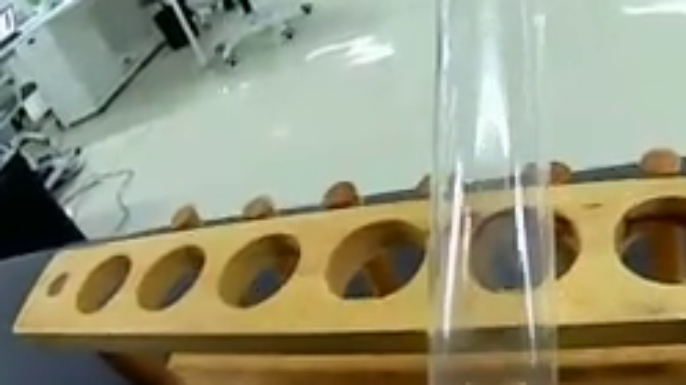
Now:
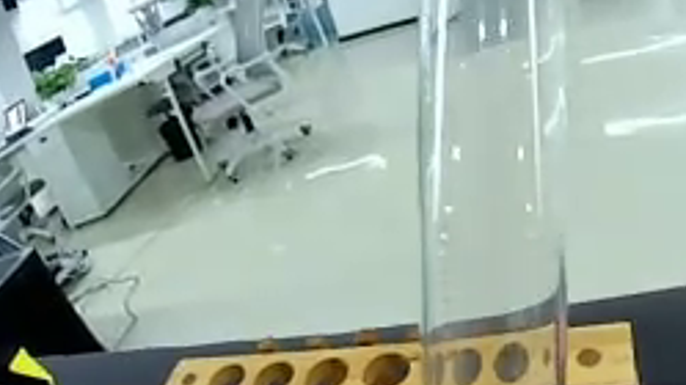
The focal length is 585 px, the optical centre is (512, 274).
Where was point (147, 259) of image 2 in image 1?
[141, 151]
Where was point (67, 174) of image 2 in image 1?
[58, 74]
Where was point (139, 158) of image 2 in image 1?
[133, 50]
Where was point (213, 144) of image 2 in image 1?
[210, 29]
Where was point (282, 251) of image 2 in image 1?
[280, 134]
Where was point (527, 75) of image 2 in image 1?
moved
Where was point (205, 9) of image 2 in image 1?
out of view
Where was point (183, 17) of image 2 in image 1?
out of view
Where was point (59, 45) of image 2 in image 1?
out of view
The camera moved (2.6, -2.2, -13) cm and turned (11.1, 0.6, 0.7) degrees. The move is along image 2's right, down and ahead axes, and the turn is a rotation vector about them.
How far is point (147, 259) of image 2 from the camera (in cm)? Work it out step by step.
Match in image 1: (141, 151)
Lens distortion: too large to triangulate
Depth by eye ≈ 237.3 cm
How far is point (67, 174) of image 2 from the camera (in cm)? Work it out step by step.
Match in image 1: (58, 74)
Lens distortion: too large to triangulate
Depth by eye ≈ 280.6 cm
